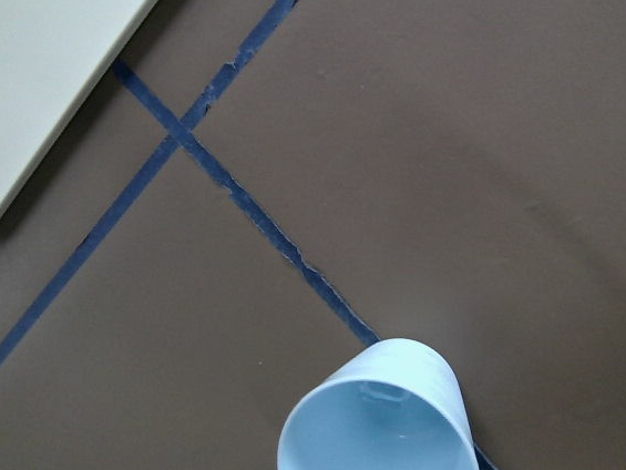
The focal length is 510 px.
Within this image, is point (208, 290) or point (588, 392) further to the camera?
point (208, 290)

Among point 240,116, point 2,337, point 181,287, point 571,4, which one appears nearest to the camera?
point 571,4

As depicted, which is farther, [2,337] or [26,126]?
[2,337]

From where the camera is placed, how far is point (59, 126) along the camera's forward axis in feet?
1.024

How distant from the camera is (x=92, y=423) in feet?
1.108

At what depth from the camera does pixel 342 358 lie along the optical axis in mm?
281

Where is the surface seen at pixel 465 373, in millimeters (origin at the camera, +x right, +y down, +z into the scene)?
(78, 70, 261)

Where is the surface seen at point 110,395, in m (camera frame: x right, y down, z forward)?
(-0.128, 0.101, 0.331)

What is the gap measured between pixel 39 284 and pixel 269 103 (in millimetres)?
196

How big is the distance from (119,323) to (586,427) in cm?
26.8

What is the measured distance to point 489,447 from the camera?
262 mm

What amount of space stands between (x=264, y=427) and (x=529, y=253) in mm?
176

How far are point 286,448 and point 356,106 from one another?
6.53 inches

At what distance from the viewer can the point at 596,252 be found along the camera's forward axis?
23.7 cm

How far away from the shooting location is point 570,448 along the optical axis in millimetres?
250

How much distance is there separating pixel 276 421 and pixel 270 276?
0.276ft

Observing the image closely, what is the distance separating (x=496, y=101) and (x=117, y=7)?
8.73 inches

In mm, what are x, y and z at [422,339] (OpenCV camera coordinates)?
(57, 55, 267)

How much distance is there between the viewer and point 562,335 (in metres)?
0.246

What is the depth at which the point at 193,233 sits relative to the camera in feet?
0.989

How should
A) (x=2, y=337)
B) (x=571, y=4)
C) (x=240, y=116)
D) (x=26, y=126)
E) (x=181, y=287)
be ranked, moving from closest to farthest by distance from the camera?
1. (x=571, y=4)
2. (x=240, y=116)
3. (x=181, y=287)
4. (x=26, y=126)
5. (x=2, y=337)

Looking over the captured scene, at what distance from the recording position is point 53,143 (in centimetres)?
32.5

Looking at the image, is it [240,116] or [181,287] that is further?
[181,287]
